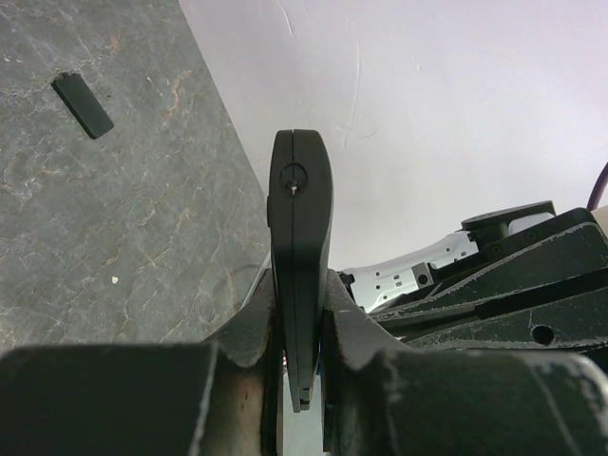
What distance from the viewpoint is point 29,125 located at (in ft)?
0.959

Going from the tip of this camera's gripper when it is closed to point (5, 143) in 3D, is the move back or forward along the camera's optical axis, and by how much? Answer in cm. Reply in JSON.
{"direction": "forward", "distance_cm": 11.9}

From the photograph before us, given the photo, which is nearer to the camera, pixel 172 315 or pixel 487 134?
pixel 172 315

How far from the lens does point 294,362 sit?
0.109 metres

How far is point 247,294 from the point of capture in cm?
56.6

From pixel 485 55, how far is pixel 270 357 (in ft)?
2.507

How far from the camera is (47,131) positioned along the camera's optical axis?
30.6 centimetres

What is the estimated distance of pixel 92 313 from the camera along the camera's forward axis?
295 millimetres

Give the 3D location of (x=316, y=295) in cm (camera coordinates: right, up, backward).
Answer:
(0.2, -1.6, -8.7)

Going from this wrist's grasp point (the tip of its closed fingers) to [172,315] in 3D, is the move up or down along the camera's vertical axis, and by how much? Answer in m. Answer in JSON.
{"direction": "down", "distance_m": 0.071}

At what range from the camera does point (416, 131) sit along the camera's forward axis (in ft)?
2.437

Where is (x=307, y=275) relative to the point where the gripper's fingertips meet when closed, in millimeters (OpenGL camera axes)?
(2, 9, 68)

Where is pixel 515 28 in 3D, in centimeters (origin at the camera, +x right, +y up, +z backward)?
(36.5, 35.5, -65.5)

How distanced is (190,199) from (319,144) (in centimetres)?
44.1

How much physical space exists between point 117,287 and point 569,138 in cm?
81.8

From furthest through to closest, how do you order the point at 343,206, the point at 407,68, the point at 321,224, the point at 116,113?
1. the point at 343,206
2. the point at 407,68
3. the point at 116,113
4. the point at 321,224

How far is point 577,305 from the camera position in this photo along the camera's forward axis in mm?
155

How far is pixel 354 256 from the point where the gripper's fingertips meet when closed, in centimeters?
72.6

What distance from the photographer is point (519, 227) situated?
0.480m

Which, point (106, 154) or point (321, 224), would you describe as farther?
point (106, 154)

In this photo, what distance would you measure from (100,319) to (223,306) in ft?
0.652

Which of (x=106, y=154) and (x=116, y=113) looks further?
(x=116, y=113)

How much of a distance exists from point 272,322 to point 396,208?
0.746 metres

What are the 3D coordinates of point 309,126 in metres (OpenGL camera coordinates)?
(-0.001, 0.206, -0.752)

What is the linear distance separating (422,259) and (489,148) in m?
0.360

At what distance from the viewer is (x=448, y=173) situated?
772 millimetres

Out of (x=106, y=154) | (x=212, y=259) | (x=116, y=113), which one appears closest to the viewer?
(x=106, y=154)
